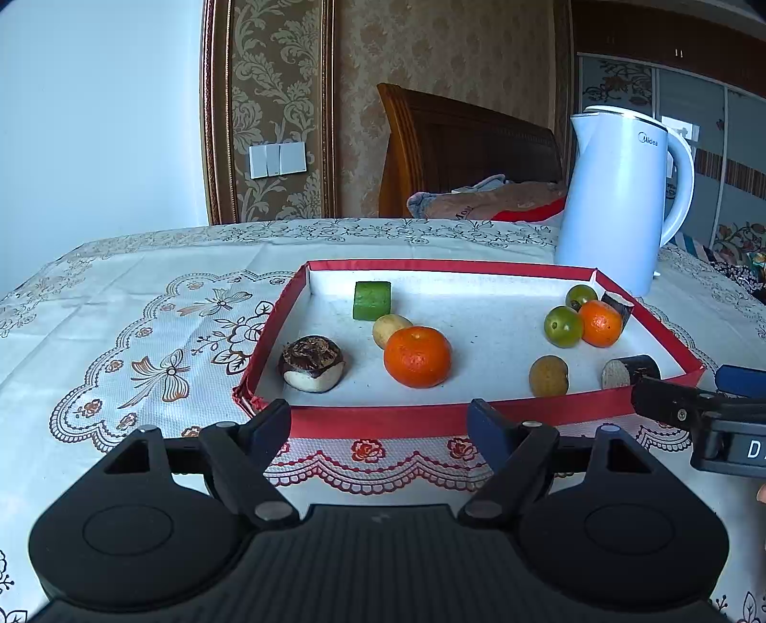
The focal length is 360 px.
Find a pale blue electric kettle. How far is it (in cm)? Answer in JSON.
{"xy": [617, 201], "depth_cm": 34.1}
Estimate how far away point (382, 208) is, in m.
1.253
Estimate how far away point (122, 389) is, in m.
0.215
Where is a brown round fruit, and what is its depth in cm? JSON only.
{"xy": [548, 375], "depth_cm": 20.5}
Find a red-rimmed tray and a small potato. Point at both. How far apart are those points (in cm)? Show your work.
Red-rimmed tray: at (422, 420), depth ≈ 17.9 cm
Small potato: at (390, 328), depth ≈ 25.1 cm
Difference across the image ≈ 4.7 cm
Depth difference = 25.1 - 17.9 = 7.2 cm
Distance = √(difference across the image² + depth difference²) = √(4.7² + 7.2²) = 8.6 cm
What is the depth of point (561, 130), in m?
2.329
